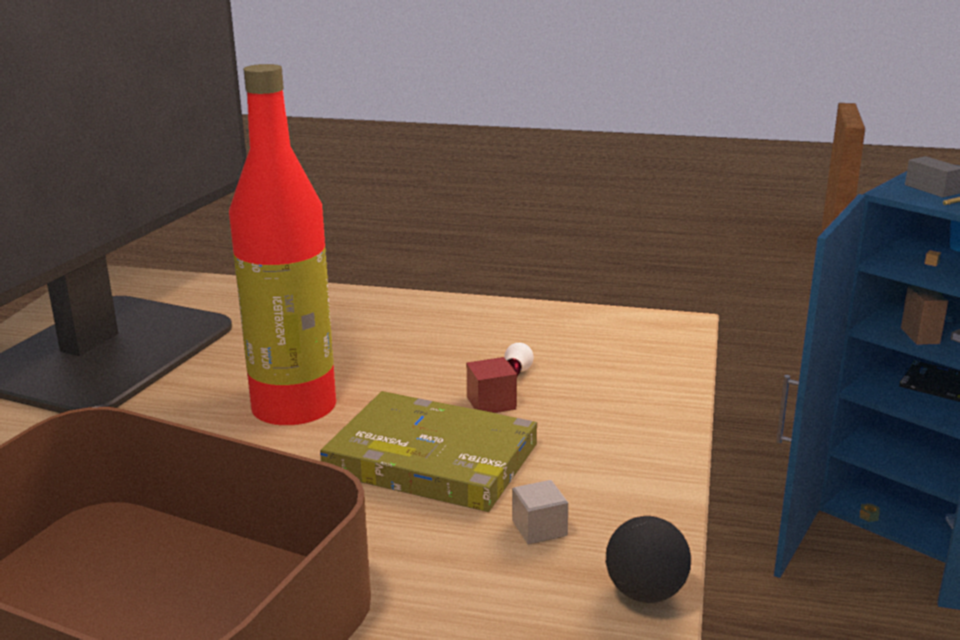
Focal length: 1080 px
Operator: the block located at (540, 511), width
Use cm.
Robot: Approximately 4.3 cm.
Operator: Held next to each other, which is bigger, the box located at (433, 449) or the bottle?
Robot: That's the bottle.
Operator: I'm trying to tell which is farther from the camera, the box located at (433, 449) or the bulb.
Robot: The bulb lies farther out.
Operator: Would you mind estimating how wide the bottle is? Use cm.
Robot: 7.4 cm
